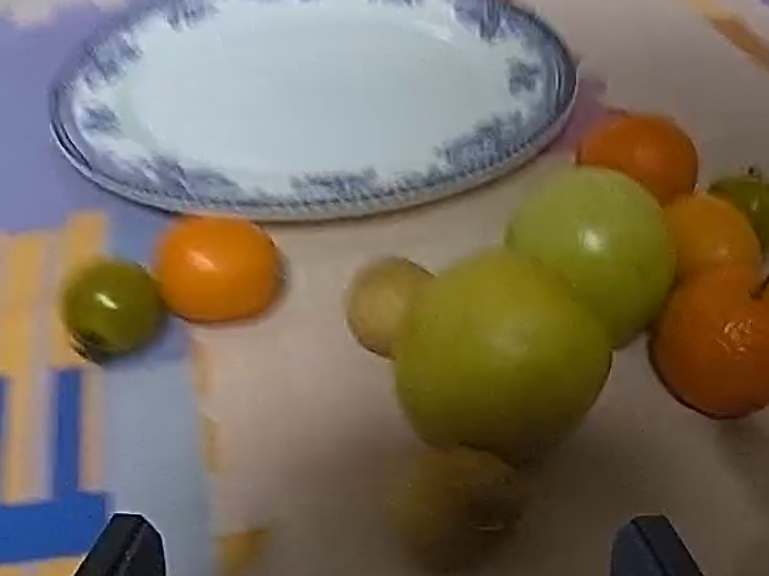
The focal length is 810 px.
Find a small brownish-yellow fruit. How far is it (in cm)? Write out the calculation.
Pixel: (378, 284)
Endpoints: (359, 342), (402, 258)
Span in pixels = sqrt((402 - 359)^2 + (342 - 258)^2) = 94 px
Real span: about 2.5 cm
Depth = focal length * real span / span in pixels = 810 * 2.5 / 94 = 21.5 cm
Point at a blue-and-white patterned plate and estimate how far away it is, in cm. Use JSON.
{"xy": [276, 93], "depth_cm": 32.4}
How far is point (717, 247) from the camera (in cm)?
22.0
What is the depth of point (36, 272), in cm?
24.9
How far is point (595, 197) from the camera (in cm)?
20.7
